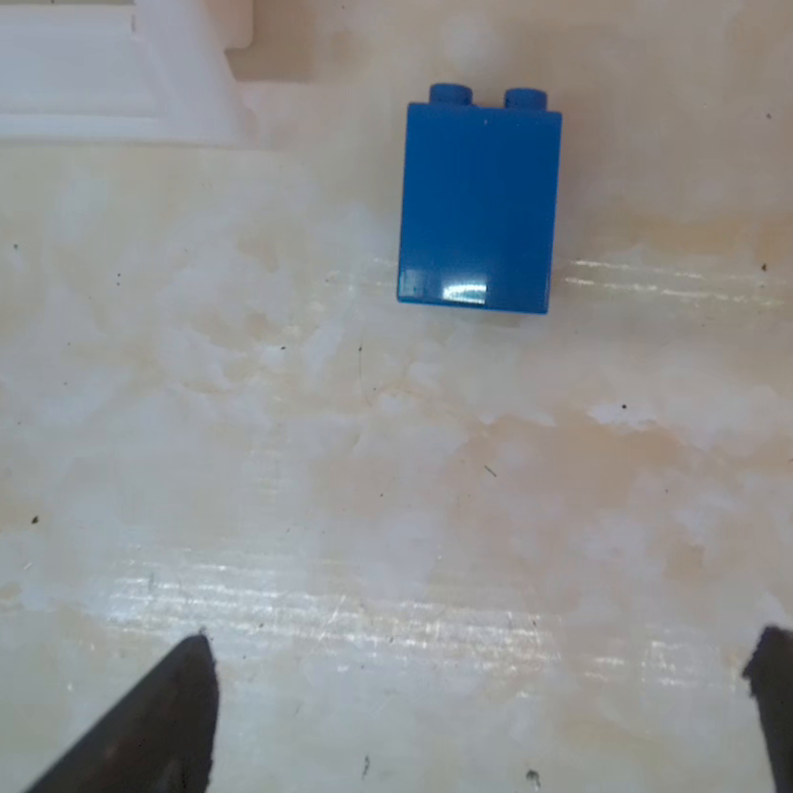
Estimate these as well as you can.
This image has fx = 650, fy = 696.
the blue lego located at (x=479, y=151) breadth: 0.03m
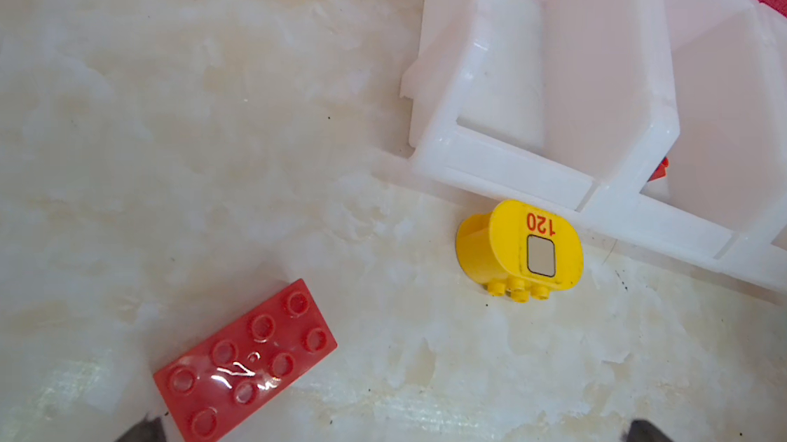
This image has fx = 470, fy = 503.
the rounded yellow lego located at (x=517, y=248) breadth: 0.06m
